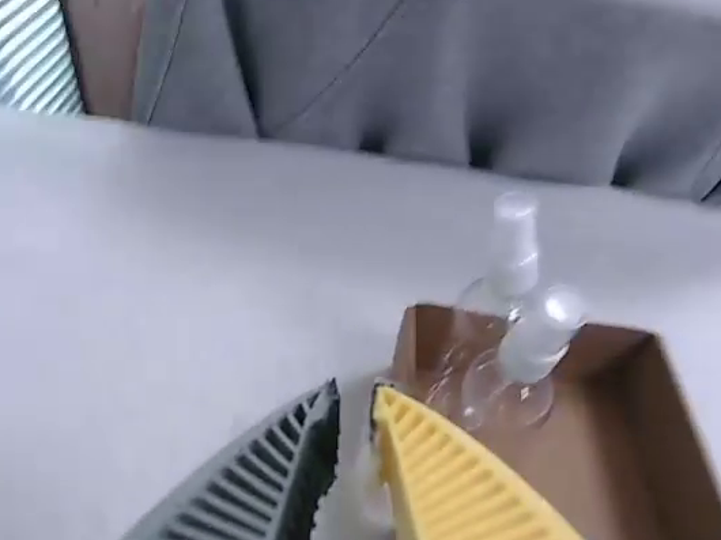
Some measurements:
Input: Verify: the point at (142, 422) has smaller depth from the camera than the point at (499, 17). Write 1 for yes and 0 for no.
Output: 1
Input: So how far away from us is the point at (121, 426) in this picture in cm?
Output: 32.7 cm
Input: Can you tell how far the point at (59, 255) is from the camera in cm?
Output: 40.8 cm
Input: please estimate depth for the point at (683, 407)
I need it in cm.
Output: 31.4 cm
